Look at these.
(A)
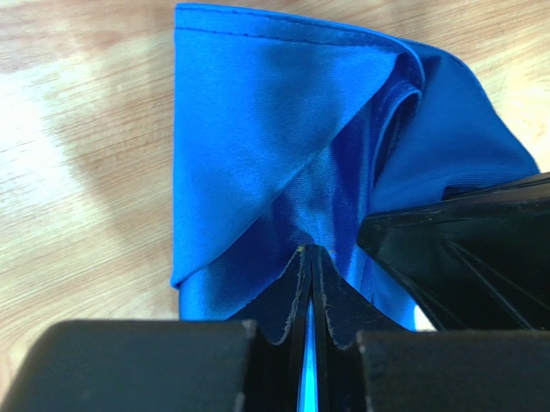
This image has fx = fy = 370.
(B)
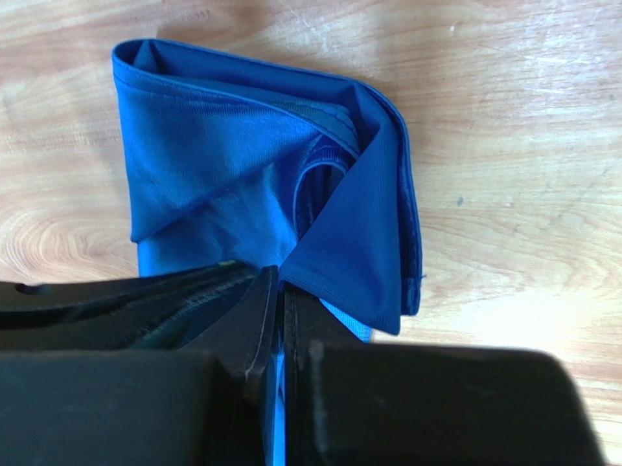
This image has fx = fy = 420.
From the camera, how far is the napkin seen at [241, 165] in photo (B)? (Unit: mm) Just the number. 146
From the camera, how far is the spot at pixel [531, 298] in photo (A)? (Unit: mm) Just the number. 86
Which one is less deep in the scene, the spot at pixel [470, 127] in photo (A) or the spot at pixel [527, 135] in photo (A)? spot at pixel [470, 127] in photo (A)
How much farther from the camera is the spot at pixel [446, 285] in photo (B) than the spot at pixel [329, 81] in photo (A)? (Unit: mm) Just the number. 39
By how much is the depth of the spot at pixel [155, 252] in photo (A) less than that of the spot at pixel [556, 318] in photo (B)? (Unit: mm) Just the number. 24
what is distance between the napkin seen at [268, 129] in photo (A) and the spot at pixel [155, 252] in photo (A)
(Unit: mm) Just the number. 57
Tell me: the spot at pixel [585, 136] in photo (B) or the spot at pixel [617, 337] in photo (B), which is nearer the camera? spot at pixel [585, 136] in photo (B)
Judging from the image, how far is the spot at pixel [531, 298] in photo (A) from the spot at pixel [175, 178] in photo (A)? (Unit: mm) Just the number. 107
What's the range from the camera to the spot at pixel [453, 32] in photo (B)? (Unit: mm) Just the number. 115
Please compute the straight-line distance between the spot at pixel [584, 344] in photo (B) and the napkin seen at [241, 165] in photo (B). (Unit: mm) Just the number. 141
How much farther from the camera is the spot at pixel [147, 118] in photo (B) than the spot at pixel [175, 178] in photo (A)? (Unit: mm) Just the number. 23
